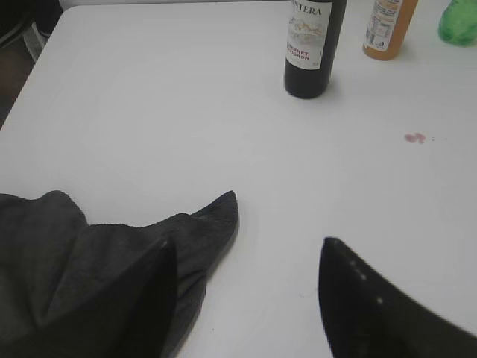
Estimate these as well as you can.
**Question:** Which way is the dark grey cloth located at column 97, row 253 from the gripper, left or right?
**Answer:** Left.

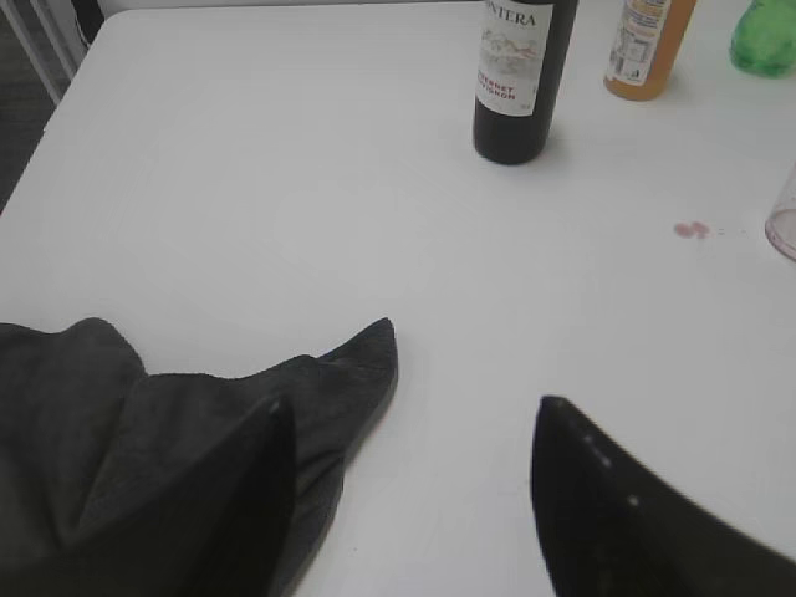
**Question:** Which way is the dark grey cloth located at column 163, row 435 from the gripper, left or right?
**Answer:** Left.

